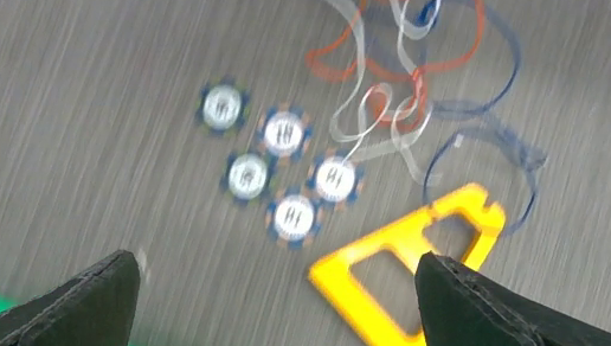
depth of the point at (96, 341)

0.111 meters

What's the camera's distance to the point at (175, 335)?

0.350 meters

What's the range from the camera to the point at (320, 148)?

0.372 meters

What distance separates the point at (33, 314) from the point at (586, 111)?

0.383 meters

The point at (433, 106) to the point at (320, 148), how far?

0.088 meters

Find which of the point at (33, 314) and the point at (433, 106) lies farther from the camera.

The point at (433, 106)

